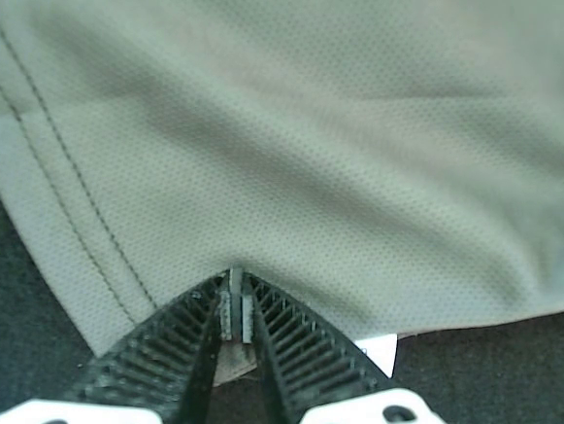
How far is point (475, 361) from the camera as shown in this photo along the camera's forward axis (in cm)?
15.8

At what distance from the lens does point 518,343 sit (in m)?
0.157

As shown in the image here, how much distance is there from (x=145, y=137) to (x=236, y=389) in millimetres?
92

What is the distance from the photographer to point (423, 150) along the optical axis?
0.150 meters

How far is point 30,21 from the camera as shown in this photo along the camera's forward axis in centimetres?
14.2

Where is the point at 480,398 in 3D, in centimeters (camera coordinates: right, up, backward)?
(7.0, -6.6, -15.9)

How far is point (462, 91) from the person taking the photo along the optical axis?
0.488 ft

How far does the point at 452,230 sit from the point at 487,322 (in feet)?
0.111

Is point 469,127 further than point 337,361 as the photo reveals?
Yes

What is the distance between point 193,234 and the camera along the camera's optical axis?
14.8cm

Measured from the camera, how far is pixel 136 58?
141mm

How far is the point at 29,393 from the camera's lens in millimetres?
153

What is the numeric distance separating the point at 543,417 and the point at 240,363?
0.111 meters

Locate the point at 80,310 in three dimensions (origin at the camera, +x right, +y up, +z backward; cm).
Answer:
(-6.7, -3.3, -14.7)

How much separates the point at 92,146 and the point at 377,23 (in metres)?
0.102

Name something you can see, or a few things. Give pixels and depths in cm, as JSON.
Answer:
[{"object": "white tag", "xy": [378, 348], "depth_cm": 15.8}]

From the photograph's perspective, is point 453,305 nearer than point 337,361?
No
